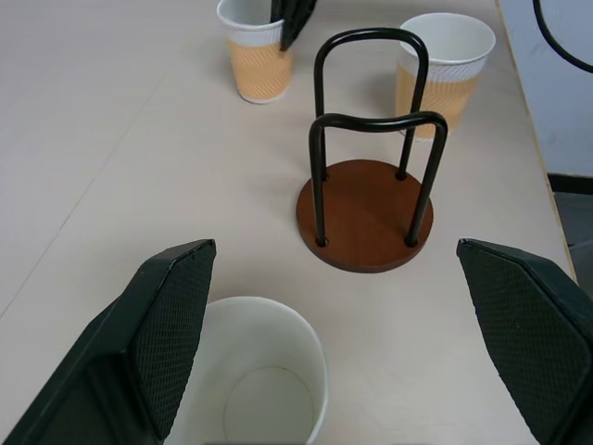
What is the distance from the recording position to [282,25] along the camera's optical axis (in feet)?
1.06

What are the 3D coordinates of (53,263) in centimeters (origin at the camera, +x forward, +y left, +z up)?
(29.0, 19.6, -3.2)

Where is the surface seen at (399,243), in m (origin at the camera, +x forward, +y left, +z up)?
(0.264, -0.074, -0.014)

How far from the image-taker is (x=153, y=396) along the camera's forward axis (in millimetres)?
64

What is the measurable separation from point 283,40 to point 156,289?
32.1 centimetres

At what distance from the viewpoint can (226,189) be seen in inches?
12.52

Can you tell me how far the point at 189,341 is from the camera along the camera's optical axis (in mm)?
81

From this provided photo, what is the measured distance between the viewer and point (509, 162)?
0.32m

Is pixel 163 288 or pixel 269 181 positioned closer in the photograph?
pixel 163 288

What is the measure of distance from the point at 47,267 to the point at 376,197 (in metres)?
0.27

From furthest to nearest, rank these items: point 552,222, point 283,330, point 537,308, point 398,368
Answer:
point 552,222 > point 398,368 > point 283,330 > point 537,308

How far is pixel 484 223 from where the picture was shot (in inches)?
11.06

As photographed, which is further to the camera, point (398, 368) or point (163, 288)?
point (398, 368)

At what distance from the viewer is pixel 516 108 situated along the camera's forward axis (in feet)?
1.17

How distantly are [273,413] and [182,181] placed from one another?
0.21m

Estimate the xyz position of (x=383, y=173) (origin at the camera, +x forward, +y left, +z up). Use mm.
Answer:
(304, -72, 42)

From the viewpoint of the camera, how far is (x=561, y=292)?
0.219 ft

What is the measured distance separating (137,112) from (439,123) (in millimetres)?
332

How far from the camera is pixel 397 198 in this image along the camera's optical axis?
28.8cm

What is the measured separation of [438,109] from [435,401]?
22.0 cm

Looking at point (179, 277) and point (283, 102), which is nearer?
point (179, 277)

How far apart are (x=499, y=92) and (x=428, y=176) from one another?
0.778ft

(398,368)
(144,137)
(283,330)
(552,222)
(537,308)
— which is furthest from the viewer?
(144,137)
